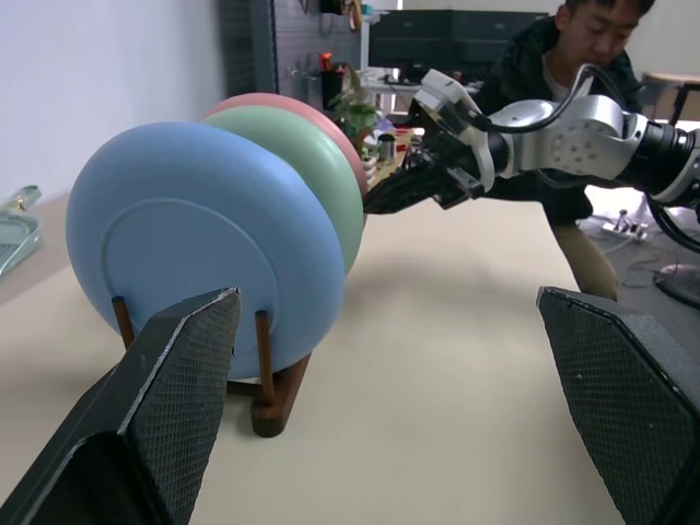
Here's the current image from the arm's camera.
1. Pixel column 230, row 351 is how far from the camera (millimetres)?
Roughly 94 millimetres from the viewpoint.
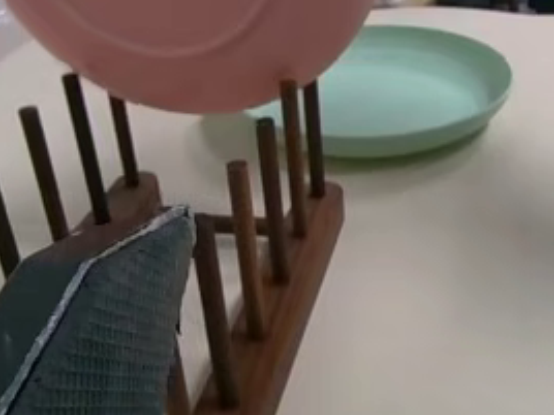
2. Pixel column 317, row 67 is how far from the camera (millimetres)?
Roughly 354 millimetres from the viewpoint.
